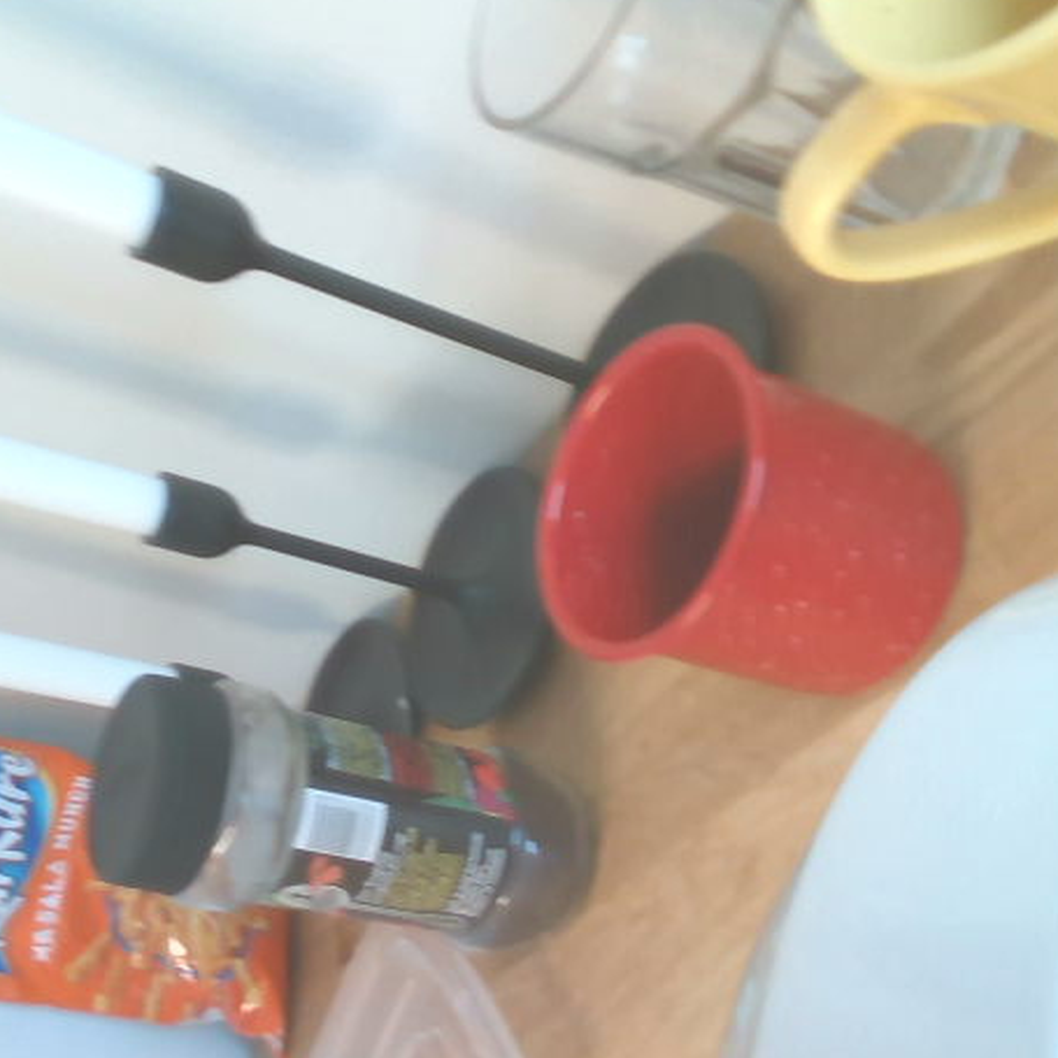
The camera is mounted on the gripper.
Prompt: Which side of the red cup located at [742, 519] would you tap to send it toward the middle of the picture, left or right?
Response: right

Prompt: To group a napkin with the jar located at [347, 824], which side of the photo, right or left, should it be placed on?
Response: left

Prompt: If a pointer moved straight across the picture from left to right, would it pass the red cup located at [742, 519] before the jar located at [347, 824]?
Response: no

